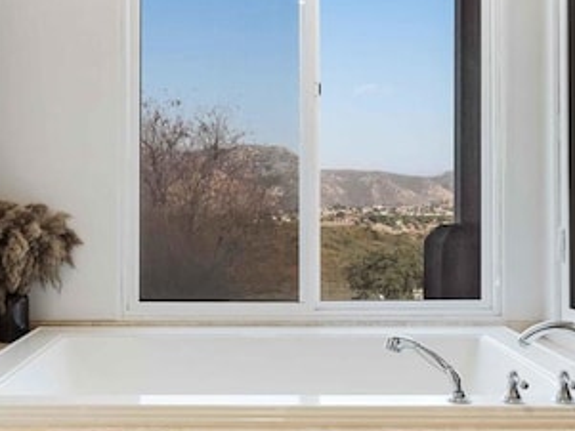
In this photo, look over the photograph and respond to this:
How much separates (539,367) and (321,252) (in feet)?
2.94

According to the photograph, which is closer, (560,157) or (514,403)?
(514,403)

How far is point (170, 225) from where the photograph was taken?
8.52ft

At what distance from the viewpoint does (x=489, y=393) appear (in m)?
2.32

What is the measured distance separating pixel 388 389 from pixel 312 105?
1073 millimetres

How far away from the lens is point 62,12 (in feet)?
8.18

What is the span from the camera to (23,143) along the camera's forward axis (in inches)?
98.3

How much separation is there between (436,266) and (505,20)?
3.14 ft

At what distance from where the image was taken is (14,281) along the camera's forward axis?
2.26 metres

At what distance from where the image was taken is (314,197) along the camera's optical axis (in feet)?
8.61

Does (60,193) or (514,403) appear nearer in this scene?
(514,403)

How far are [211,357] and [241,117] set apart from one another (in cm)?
90

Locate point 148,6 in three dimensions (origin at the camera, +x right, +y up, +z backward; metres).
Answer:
(-0.53, 0.79, -2.59)

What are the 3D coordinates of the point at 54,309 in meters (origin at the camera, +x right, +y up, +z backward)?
(-0.87, -0.35, -2.51)

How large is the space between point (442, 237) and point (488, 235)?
6.7 inches

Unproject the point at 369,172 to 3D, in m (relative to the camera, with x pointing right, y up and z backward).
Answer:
(0.31, 0.16, -2.65)

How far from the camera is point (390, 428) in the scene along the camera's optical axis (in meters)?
1.57

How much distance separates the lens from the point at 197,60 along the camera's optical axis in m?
2.60

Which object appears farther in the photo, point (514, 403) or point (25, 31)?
point (25, 31)

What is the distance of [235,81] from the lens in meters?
2.61

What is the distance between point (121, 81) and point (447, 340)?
151 centimetres
